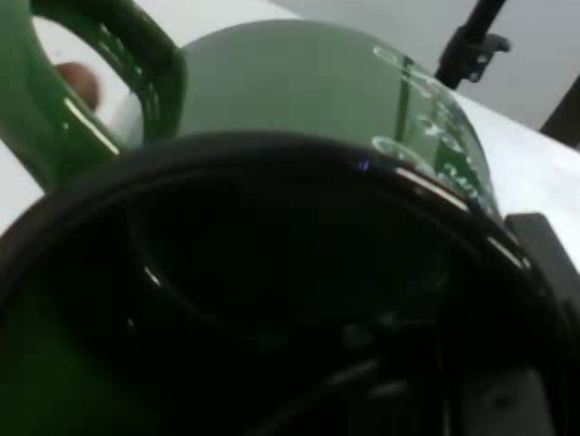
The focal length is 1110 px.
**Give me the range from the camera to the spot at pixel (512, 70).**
46.5in

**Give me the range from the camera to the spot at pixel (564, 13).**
43.7in

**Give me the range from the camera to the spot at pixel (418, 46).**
46.2in

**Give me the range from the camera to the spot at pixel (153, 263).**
7.8in

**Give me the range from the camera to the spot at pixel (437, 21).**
44.9in

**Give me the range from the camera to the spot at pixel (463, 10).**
44.2in

